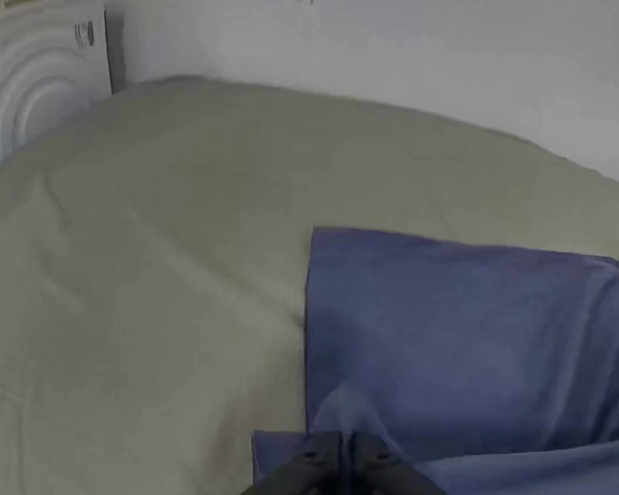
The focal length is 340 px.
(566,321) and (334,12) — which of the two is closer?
(566,321)

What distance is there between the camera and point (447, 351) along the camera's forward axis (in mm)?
214

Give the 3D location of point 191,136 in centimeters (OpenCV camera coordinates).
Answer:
(-19.4, -18.5, 51.8)

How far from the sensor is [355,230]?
1.062ft

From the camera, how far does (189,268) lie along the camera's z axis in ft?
0.92

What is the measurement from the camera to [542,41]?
0.64 meters

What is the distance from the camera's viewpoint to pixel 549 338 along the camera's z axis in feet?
0.72

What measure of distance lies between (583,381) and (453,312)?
0.12m

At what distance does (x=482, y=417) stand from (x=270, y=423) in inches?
5.37

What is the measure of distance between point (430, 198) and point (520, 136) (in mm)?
658

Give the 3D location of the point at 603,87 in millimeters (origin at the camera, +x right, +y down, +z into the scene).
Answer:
(796, -500, 635)

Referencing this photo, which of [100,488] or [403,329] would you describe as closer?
[100,488]

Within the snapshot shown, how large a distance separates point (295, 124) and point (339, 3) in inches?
18.27

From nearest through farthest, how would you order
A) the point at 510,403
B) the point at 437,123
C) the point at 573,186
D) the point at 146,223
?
the point at 510,403 → the point at 146,223 → the point at 573,186 → the point at 437,123

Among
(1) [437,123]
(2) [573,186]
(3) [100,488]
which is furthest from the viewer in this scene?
(1) [437,123]

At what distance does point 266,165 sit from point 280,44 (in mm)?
626

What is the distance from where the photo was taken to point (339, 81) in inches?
34.51

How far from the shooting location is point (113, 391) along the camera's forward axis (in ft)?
0.62

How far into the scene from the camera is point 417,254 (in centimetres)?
29.2

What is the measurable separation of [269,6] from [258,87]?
249mm

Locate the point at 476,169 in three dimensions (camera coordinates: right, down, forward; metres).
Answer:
(0.280, -0.142, 0.520)

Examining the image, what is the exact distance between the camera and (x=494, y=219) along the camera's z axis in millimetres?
384

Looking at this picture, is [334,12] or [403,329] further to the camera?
[334,12]
